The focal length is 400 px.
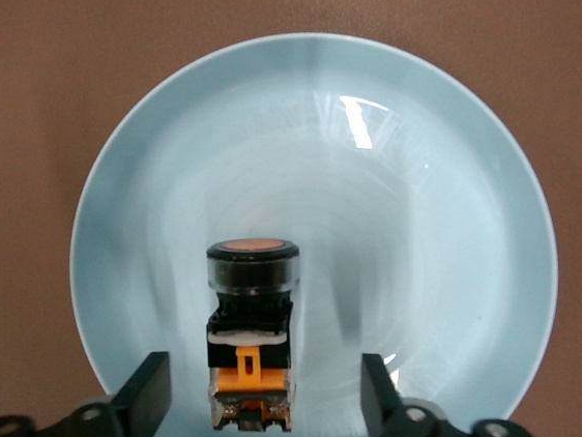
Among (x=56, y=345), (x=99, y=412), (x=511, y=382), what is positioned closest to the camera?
(x=99, y=412)

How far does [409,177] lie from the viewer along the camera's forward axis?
16.1 cm

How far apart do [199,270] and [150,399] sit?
2.18 inches

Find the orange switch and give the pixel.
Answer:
(252, 329)

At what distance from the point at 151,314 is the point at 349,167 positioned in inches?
4.17

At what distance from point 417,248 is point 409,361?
0.049 m

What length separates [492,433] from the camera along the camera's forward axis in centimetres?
9.8

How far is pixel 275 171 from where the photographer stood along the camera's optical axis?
6.53 inches

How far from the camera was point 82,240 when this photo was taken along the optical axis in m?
0.160

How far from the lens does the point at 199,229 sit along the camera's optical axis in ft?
0.560

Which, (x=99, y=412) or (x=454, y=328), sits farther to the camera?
(x=454, y=328)

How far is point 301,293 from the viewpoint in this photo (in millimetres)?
170

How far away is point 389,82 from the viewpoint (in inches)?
5.99

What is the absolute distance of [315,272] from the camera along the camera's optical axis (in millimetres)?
169

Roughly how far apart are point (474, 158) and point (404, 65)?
0.045 m

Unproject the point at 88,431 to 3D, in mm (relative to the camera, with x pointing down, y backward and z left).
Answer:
(55, -100, 52)

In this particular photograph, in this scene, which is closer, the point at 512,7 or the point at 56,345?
the point at 512,7

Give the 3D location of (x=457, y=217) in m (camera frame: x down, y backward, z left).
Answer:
(0.000, -0.160, -0.067)
